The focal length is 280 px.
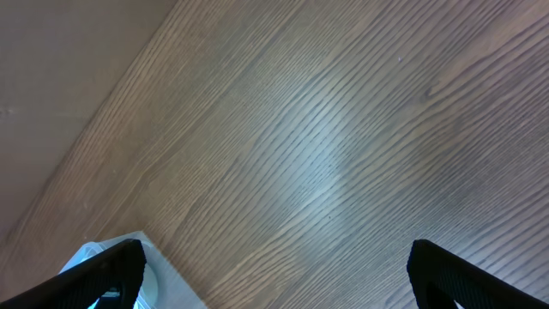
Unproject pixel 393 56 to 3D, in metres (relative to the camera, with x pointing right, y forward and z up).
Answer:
(0.156, 0.355, 0.125)

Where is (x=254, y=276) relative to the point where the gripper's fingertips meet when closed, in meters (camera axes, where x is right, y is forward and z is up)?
(-0.027, 0.331, -0.154)

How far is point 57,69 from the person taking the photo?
39.6 centimetres

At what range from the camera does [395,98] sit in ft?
1.171

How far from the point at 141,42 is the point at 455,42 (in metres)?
0.460

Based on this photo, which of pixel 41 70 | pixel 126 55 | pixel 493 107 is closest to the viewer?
pixel 493 107

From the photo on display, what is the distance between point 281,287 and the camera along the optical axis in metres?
0.414

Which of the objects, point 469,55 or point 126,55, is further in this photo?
point 126,55

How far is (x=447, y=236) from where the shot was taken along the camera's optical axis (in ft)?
1.132

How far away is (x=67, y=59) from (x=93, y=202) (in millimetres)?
263

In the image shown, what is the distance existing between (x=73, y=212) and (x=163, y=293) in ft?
0.797

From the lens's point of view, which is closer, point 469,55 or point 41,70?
point 469,55

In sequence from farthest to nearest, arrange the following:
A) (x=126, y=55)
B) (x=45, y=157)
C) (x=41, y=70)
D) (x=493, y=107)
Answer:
1. (x=45, y=157)
2. (x=126, y=55)
3. (x=41, y=70)
4. (x=493, y=107)

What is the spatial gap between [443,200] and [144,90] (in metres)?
0.479

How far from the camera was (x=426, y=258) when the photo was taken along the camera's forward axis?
0.276 ft

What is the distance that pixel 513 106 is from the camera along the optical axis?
31.9 cm

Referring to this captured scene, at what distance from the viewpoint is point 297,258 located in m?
0.404

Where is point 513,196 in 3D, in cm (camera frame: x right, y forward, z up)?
(28.3, 32.3, -5.0)

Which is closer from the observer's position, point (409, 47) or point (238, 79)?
point (409, 47)

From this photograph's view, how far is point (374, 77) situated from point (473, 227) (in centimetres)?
22.1

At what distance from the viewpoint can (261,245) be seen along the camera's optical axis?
1.379ft

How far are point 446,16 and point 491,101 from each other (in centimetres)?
11.6

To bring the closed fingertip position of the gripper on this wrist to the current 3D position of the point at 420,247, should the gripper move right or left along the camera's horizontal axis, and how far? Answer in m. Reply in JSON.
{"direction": "right", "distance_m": 0.048}

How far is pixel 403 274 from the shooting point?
14.25 inches

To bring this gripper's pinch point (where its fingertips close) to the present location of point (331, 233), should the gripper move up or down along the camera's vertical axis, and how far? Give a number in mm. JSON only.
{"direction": "down", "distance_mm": 76}

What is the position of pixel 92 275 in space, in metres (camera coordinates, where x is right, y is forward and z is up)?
(-0.046, 0.070, -0.031)

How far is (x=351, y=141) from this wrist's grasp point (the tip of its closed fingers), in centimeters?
30.5
